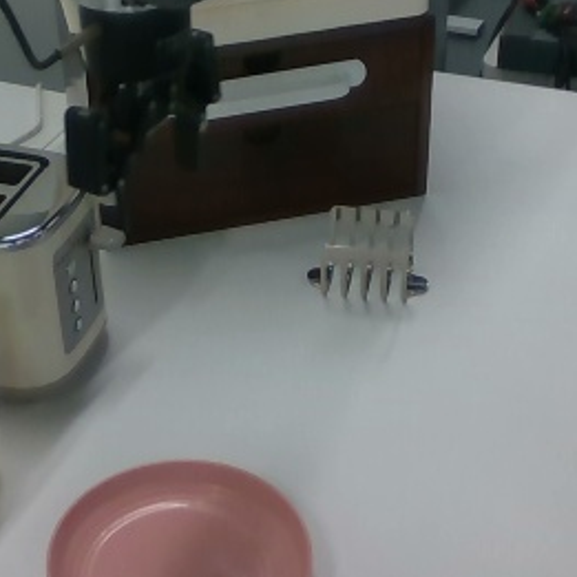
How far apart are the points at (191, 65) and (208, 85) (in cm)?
1.9
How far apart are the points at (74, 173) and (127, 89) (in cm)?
6.7
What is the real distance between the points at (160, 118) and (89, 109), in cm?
6.9
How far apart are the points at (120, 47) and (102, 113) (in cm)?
4.8
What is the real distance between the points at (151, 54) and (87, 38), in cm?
4.6
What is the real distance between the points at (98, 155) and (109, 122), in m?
0.049
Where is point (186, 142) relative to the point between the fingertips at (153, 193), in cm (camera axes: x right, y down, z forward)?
2.5, -3.8, 1.5
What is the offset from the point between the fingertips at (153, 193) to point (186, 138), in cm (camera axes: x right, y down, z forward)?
2.5, -4.1, 1.2
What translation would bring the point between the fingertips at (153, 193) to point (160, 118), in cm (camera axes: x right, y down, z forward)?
0.4, -5.2, -4.3
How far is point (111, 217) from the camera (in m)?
0.935
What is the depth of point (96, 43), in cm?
88.2
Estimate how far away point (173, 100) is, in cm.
94.5
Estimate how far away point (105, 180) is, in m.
0.904
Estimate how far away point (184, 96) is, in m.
0.943
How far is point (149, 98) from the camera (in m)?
0.909
